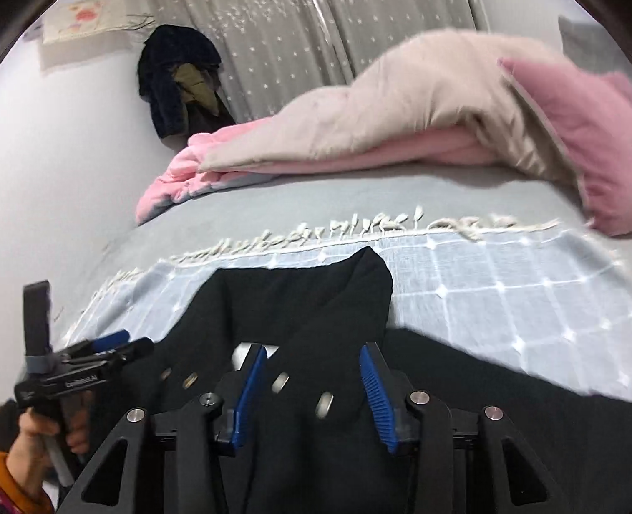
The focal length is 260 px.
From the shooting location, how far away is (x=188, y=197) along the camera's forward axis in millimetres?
659

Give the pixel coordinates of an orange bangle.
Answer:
(16, 491)

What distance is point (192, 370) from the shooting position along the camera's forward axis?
8.07 inches

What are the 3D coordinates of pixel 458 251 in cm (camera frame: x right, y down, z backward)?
(16.5, -1.0, -26.8)

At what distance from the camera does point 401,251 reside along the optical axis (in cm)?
29.1

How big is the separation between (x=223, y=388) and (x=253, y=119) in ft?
6.734

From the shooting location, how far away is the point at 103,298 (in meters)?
0.378

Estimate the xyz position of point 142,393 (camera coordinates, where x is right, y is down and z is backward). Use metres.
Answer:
(-0.184, 0.138, -0.197)

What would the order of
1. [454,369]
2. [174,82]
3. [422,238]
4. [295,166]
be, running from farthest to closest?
[174,82] > [295,166] > [422,238] > [454,369]

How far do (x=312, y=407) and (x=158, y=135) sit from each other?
1.928m

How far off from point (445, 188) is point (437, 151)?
8.2 cm

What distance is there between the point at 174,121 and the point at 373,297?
1.819 metres

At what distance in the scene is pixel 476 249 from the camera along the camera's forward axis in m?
0.263

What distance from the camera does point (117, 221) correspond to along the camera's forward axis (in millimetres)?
1174

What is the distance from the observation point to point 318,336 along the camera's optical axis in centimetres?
20.3

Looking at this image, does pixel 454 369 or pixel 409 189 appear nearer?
pixel 454 369

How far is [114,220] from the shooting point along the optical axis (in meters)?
1.153

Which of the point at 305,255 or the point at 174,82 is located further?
the point at 174,82
